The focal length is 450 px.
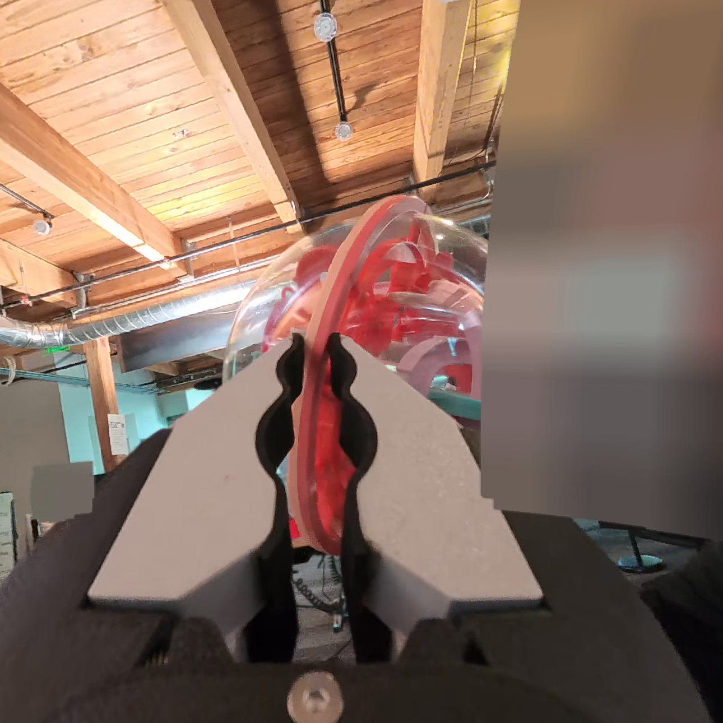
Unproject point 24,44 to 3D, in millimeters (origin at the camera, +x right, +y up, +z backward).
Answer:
(-1747, 1623, -2257)

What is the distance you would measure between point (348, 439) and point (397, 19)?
3374 millimetres

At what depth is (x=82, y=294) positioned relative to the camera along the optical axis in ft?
14.87

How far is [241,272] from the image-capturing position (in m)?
4.22

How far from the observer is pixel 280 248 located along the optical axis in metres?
4.60

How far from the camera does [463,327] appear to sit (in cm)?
17.1

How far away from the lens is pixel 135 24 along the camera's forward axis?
234.3 centimetres

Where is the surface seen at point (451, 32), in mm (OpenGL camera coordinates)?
(448, 1723, -2553)

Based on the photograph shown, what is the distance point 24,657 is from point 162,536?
0.02 meters

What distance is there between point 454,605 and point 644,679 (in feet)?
0.07

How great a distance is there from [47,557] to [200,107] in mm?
3555

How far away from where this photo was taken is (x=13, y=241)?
3804mm

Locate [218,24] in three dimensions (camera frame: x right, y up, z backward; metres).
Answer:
(-0.762, 1.739, -2.386)

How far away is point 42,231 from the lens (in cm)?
340.1

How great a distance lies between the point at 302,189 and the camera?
166.62 inches

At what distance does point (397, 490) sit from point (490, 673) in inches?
1.28

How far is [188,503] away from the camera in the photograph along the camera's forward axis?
0.07m
